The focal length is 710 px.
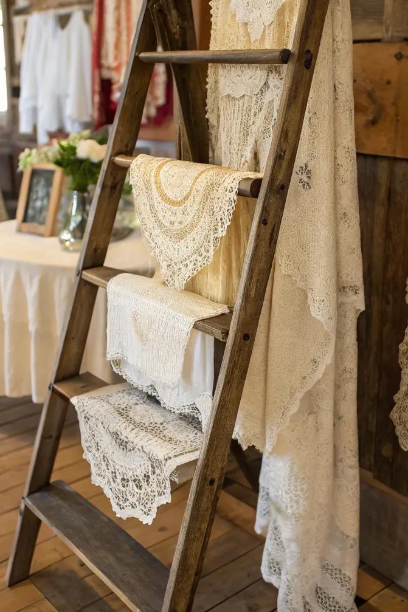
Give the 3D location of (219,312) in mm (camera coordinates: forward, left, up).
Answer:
(1467, -32, -13)

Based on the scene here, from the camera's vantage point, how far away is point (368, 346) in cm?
188

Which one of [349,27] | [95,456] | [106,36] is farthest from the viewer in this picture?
[106,36]

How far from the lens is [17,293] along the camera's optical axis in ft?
7.96

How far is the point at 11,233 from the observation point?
2760 millimetres

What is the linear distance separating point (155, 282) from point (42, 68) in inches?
116

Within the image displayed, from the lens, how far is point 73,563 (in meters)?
1.95

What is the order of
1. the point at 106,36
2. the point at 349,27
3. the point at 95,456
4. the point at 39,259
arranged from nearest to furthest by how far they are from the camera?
the point at 349,27 → the point at 95,456 → the point at 39,259 → the point at 106,36

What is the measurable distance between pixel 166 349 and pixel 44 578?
0.81 meters

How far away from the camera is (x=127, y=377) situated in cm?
177

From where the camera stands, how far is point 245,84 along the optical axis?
1510 millimetres

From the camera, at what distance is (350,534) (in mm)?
1656

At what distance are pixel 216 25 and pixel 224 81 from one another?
4.9 inches

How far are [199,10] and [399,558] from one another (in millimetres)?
1649

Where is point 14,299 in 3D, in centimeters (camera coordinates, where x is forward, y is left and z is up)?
(243, 64, 2)

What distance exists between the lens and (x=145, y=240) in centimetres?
160

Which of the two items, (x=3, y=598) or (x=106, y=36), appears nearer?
(x=3, y=598)

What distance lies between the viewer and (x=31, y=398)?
9.43ft

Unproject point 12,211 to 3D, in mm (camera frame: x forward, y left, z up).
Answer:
(5441, 1458, 719)

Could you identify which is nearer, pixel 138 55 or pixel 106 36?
pixel 138 55

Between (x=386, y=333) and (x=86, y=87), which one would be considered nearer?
(x=386, y=333)

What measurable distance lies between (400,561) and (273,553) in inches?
14.9

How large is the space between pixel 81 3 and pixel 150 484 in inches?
121
